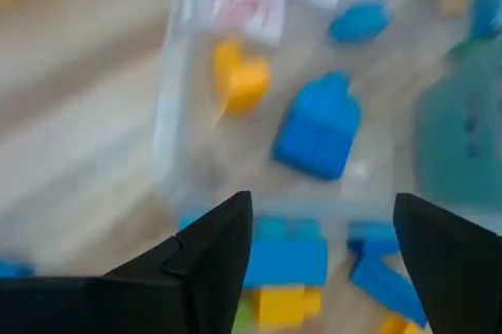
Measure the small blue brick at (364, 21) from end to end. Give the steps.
True size ≈ 6.4 cm
Edges: (330, 26), (389, 18)
Size in pixels = sqrt((389 - 330)^2 + (26 - 18)^2) = 60 px
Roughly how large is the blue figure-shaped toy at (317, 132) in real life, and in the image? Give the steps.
True size ≈ 10.3 cm
Edges: (303, 171), (340, 72)
Size in pixels = sqrt((340 - 303)^2 + (171 - 72)^2) = 106 px
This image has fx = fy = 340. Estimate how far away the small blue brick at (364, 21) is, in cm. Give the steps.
Depth = focal length * true size / size in pixels = 340 * 6.4 / 60 = 36.3 cm
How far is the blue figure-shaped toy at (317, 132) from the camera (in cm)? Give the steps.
Depth = focal length * true size / size in pixels = 340 * 10.3 / 106 = 33.0 cm
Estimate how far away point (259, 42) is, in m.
0.327
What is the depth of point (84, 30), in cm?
28.2
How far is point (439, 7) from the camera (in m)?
0.427
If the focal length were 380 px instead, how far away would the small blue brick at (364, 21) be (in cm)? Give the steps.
Depth = focal length * true size / size in pixels = 380 * 6.4 / 60 = 40.5 cm
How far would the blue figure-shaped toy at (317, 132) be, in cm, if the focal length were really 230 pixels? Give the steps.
Depth = focal length * true size / size in pixels = 230 * 10.3 / 106 = 22.3 cm
